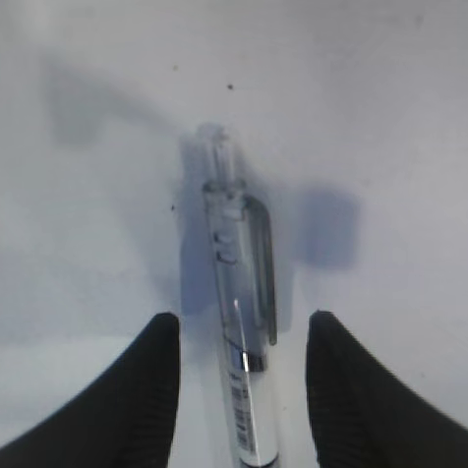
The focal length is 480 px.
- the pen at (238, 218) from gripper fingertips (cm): 3.3
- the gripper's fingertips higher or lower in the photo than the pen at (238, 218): lower
